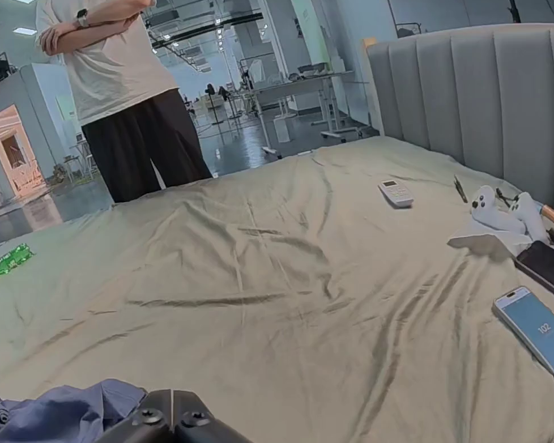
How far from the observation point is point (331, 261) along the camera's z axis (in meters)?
0.54

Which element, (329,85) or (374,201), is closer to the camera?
(374,201)

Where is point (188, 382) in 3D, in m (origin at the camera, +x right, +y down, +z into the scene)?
(-0.096, 0.191, 0.338)

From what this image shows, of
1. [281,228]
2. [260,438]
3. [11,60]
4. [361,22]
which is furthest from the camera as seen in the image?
[11,60]

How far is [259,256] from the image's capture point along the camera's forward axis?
0.59m

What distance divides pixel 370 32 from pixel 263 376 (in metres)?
3.36

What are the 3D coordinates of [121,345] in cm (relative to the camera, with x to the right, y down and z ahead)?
(-21.9, 18.2, 40.3)

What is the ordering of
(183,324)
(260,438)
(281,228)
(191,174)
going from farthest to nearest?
1. (191,174)
2. (281,228)
3. (183,324)
4. (260,438)

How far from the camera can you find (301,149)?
11.548ft

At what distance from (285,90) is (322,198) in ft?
9.23

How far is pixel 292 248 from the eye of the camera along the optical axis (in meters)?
0.59

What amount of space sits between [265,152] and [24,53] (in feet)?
21.42

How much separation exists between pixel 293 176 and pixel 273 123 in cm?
320.0

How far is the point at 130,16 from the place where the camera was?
0.87m

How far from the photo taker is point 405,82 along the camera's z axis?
3.176 ft

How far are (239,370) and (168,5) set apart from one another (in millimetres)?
7869

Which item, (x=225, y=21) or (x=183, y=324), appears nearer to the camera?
(x=183, y=324)

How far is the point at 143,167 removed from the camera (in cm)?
110.7

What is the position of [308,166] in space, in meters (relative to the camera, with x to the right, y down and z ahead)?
(0.109, -0.181, 1.074)

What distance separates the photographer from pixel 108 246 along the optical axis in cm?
76.5

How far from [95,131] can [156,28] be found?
22.930 feet

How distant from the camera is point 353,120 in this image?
4.29m

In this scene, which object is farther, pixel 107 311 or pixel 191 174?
pixel 191 174
